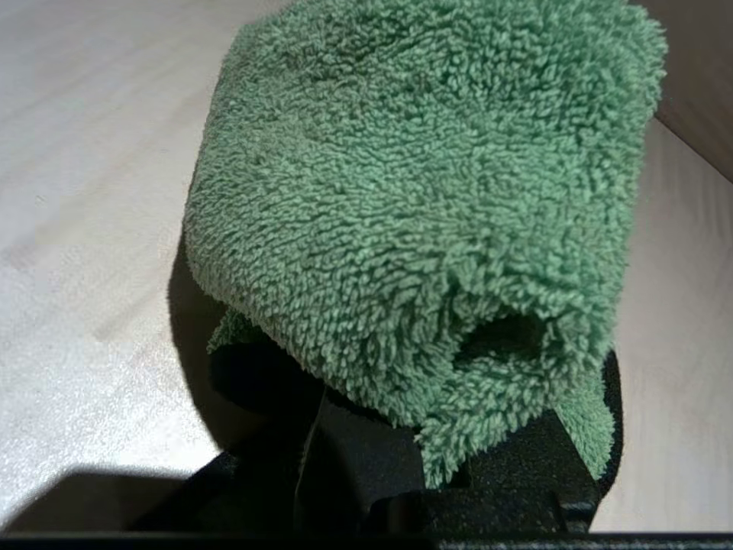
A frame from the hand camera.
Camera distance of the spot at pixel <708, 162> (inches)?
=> About 11.9 in.
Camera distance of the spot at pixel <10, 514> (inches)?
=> About 4.2 in.
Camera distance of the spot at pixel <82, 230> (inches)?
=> About 5.5 in.
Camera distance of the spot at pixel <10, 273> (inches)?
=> About 5.1 in.
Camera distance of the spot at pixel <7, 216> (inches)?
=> About 5.3 in.
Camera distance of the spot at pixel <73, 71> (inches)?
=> About 6.5 in.
